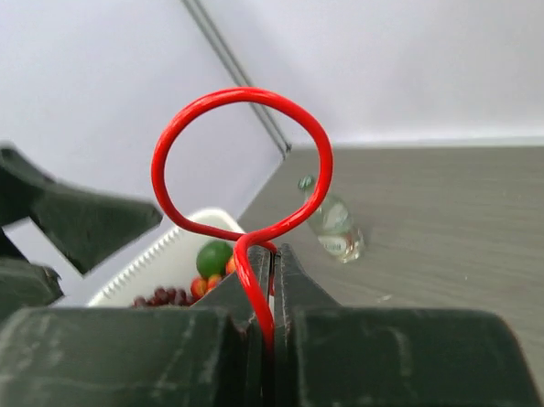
3D dist pixel (27, 164) to pixel (299, 241) - 513 mm
depth to pixel (299, 241) - 692 mm
distance pixel (541, 305) to pixel (323, 2) - 561 mm
pixel (27, 164) distance to camera - 236 mm
depth to pixel (48, 194) - 220 mm
pixel (360, 21) distance to camera - 607 mm
